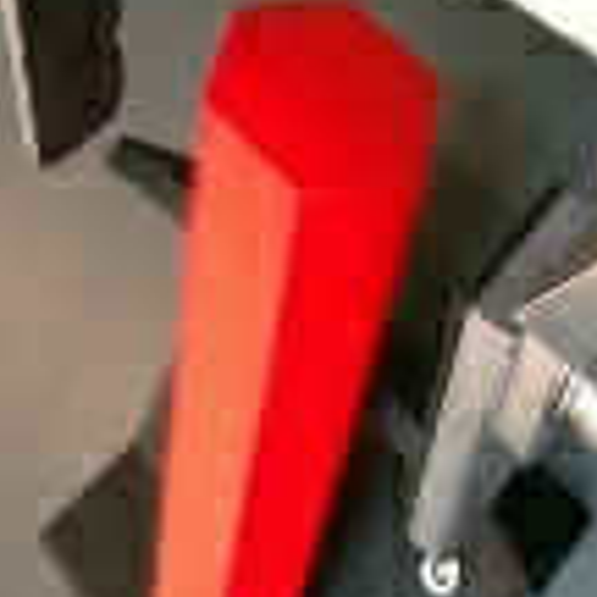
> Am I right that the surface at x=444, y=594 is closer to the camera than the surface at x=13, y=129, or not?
Yes
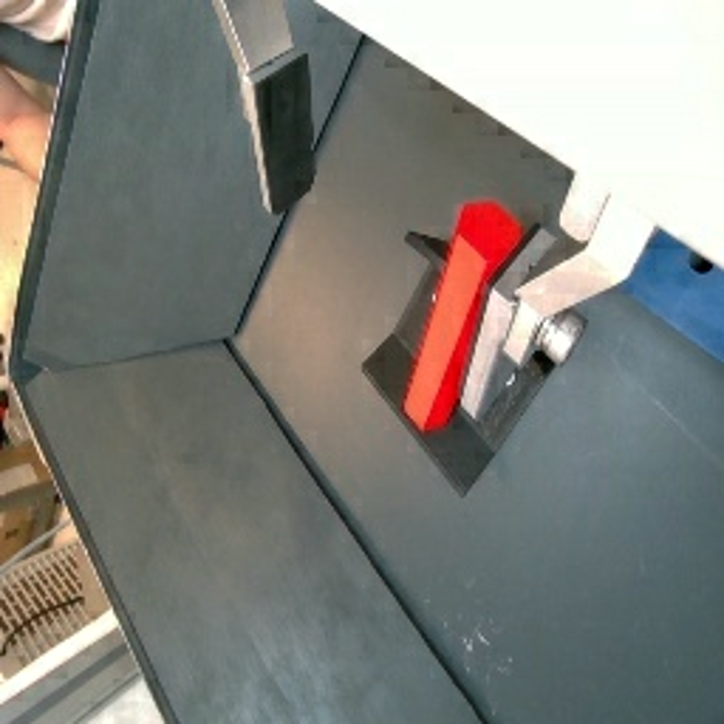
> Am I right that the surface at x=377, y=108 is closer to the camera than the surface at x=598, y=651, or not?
No
